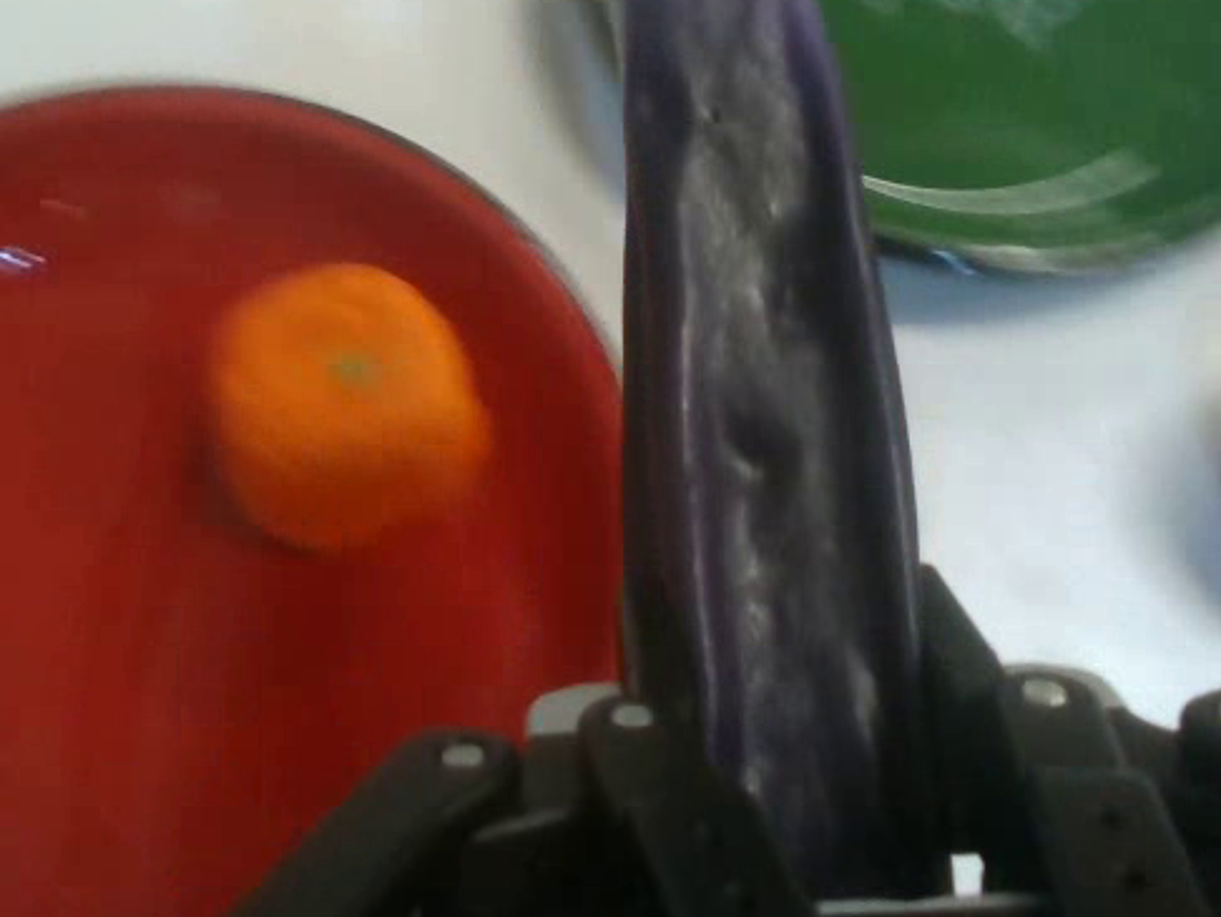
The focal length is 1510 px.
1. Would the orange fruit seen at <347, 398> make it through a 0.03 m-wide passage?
No
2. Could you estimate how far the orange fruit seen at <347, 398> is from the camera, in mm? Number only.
332
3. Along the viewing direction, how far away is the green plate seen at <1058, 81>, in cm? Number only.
41.9
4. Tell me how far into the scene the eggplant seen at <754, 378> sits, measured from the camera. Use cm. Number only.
16.9
